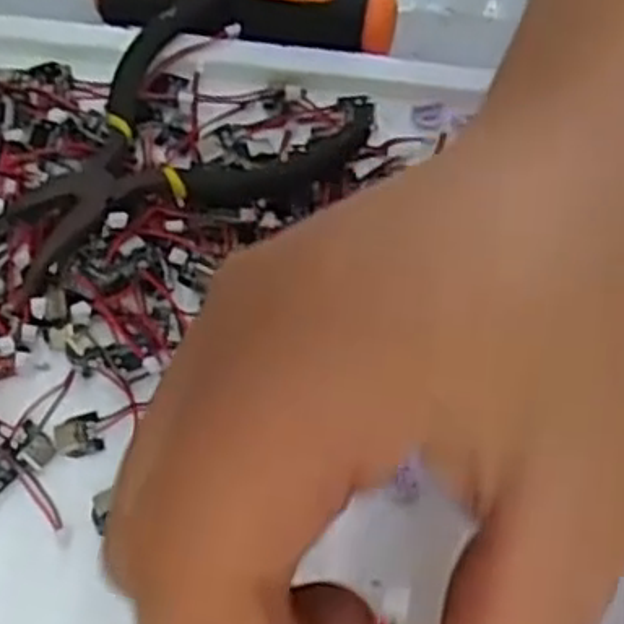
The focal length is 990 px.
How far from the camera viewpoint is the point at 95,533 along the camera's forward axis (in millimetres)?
275

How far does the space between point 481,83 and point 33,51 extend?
15.1 cm

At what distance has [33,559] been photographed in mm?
271

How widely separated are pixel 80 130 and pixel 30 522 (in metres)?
0.127

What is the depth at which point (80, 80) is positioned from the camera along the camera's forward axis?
0.341 metres

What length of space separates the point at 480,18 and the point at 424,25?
0.81 inches

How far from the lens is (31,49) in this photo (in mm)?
343

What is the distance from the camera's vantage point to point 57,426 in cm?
28.8

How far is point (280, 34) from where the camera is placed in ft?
1.116

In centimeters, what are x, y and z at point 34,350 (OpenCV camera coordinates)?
(-8.5, 1.2, 29.8)

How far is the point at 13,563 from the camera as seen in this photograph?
0.891 ft

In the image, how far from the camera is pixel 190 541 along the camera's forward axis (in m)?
0.120

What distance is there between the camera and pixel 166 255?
304mm

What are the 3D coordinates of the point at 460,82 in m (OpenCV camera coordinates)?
(0.048, -0.074, 0.337)

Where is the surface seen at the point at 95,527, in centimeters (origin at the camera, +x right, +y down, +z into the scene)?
(-6.2, 6.2, 27.7)
